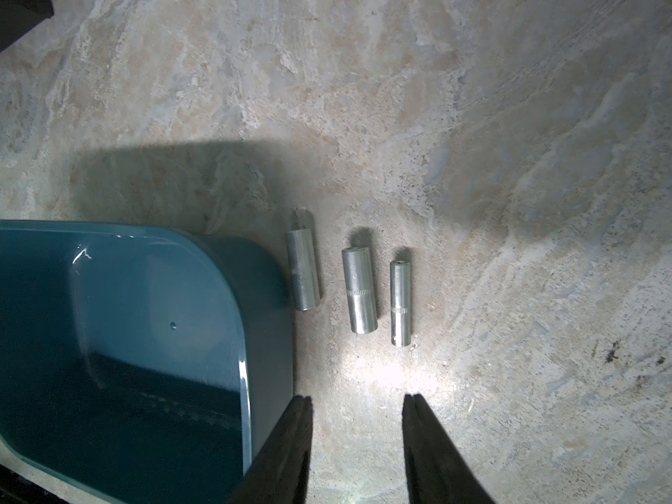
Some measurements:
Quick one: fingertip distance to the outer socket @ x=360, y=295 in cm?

About 7 cm.

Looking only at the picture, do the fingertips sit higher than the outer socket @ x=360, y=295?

No.

